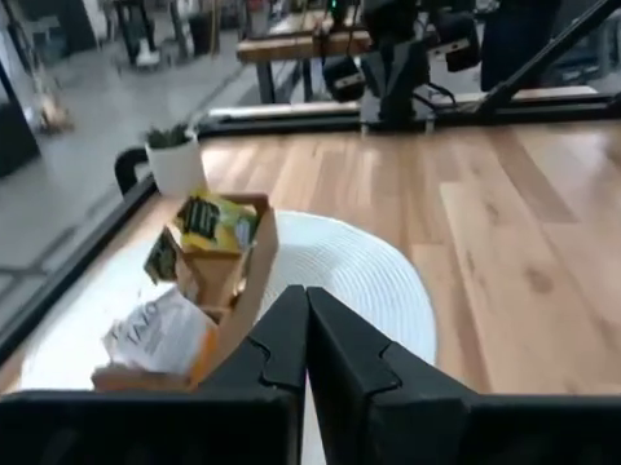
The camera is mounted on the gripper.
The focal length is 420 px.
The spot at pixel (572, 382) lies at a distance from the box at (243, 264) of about 26.5 cm.
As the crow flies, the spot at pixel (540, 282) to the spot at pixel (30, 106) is 449.2 cm.
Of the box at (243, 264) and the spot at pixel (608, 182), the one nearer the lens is the box at (243, 264).
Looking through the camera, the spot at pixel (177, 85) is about 428.9 cm away.
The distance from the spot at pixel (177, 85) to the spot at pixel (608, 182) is 439.7 cm.
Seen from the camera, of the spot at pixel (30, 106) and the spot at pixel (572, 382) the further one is the spot at pixel (30, 106).
